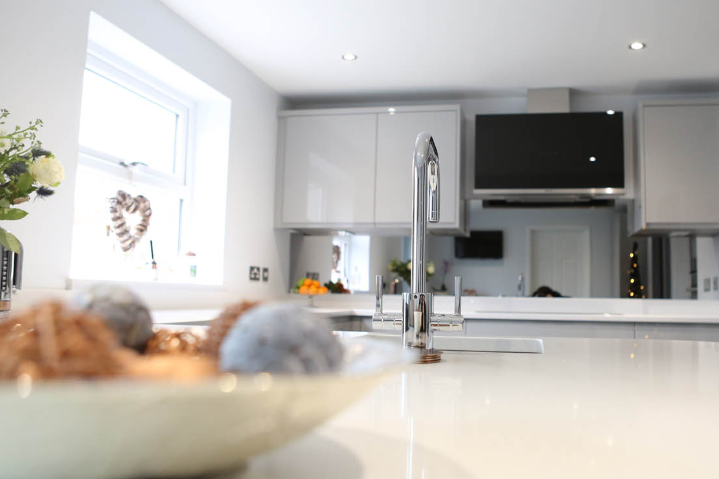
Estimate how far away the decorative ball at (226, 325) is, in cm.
36.5
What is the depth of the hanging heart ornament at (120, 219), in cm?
322.3
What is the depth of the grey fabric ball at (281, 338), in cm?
28.7
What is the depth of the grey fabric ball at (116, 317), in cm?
35.2
